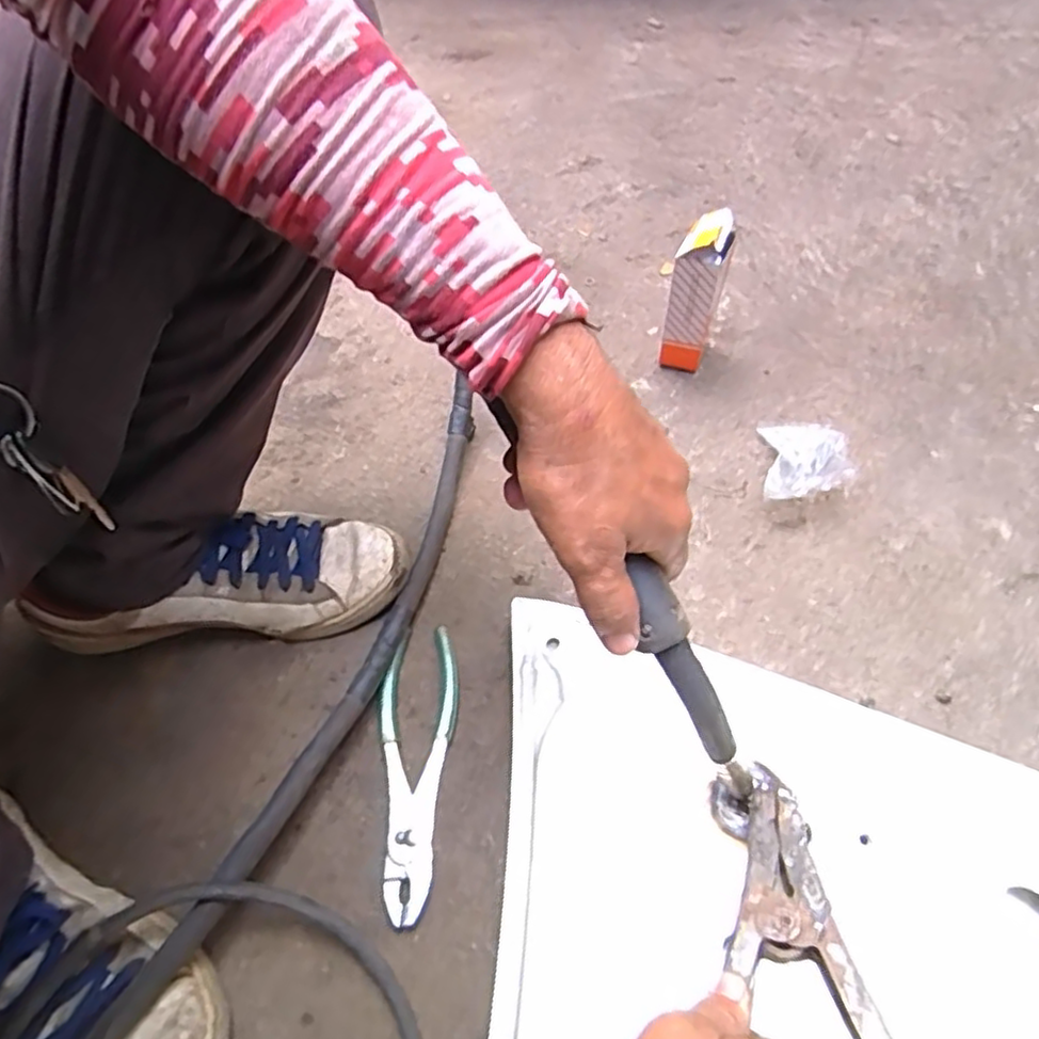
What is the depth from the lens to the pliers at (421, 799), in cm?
48.6
